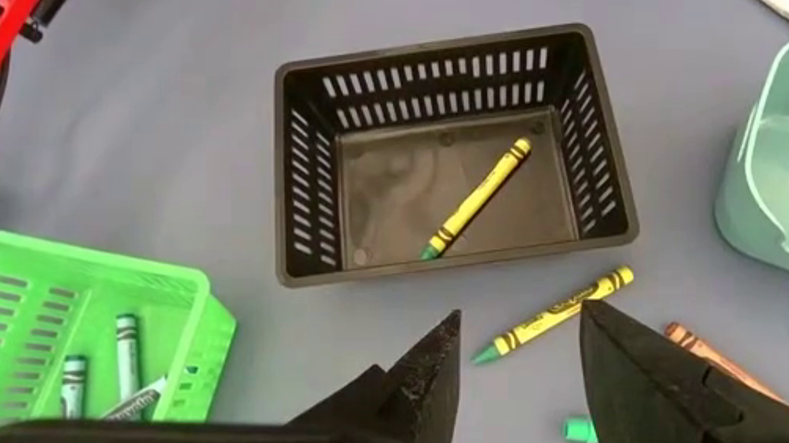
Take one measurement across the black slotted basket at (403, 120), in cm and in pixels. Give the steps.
True size ≈ 15.6 cm
Opposite edges: (275, 177), (617, 131)
Size in the image = √((617 - 275)² + (177 - 131)²) = 345 px
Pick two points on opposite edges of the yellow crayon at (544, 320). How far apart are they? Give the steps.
True size ≈ 9.2 cm
Opposite edges: (473, 361), (632, 271)
Size in the image = √((632 - 473)² + (361 - 271)²) = 183 px
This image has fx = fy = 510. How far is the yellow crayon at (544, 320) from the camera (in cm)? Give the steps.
Distance from the camera = focal length · true size / size in the image = 510 · 9.2 / 183 = 25.6 cm
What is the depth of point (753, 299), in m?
0.26
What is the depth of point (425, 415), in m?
0.07
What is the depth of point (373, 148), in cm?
29.1
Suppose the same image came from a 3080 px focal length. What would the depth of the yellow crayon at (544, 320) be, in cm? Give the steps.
Distance from the camera = focal length · true size / size in the image = 3080 · 9.2 / 183 = 154.8 cm
